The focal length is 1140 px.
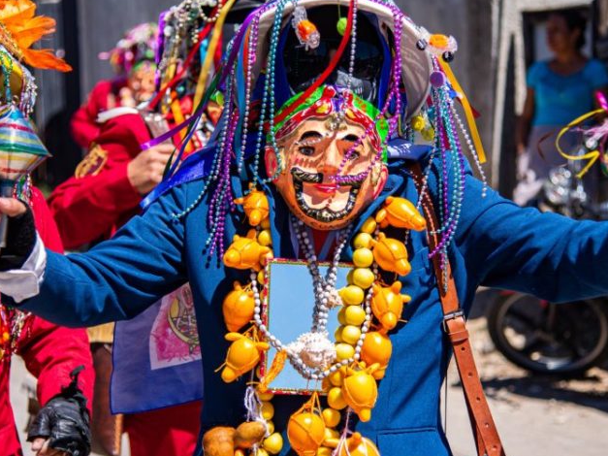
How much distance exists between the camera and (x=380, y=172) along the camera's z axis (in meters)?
2.25

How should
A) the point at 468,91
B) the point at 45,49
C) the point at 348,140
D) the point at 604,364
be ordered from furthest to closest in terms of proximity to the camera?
the point at 468,91 > the point at 604,364 > the point at 45,49 > the point at 348,140

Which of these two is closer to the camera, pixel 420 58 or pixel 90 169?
pixel 420 58

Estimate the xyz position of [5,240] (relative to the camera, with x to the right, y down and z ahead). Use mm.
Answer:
(-504, 20, 1913)

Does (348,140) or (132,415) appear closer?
(348,140)

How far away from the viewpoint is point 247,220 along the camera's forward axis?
2338 millimetres

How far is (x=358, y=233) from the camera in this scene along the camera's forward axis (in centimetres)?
229

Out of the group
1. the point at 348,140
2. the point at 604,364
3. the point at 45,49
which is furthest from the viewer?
the point at 604,364

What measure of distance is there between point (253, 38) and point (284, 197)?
36cm

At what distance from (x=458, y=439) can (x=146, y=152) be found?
2897 mm

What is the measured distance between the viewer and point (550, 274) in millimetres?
2264

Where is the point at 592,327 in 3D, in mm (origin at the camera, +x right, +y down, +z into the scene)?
(1647, 567, 6548)

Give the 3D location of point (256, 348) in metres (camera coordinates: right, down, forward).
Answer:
(-0.09, 0.24, 2.22)

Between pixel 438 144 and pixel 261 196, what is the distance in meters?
0.41

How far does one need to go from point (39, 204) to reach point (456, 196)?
3.67 ft

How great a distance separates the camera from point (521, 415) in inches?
244

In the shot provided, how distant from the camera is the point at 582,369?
6558mm

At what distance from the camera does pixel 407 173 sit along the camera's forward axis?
2.38m

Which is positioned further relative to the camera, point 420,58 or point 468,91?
point 468,91

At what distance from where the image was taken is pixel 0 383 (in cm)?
278

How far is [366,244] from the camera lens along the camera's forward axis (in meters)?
2.27

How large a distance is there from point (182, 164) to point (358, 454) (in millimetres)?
749

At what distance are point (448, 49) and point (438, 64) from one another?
36 millimetres
